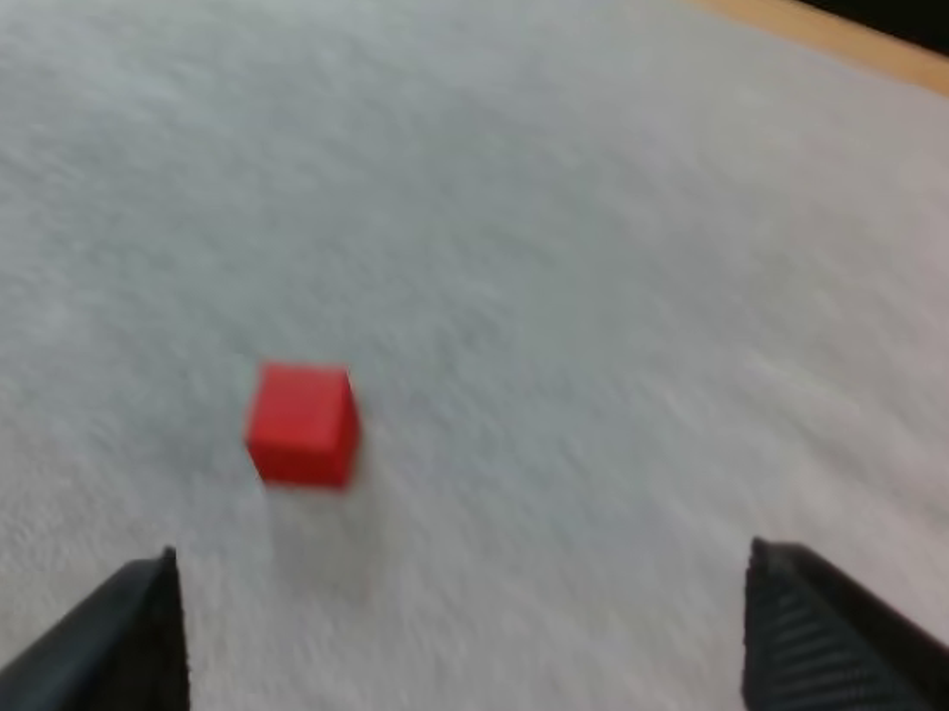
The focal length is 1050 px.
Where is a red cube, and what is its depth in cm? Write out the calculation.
Location: (306, 427)
Edges: (299, 485), (307, 366)
Size in pixels = sqrt((307 - 299)^2 + (485 - 366)^2) = 119 px
True size: about 5.3 cm
Distance from the camera = focal length * true size / size in pixels = 1050 * 5.3 / 119 = 46.8 cm
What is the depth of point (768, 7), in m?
0.626
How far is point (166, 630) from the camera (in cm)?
10.2
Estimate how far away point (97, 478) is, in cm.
48.1
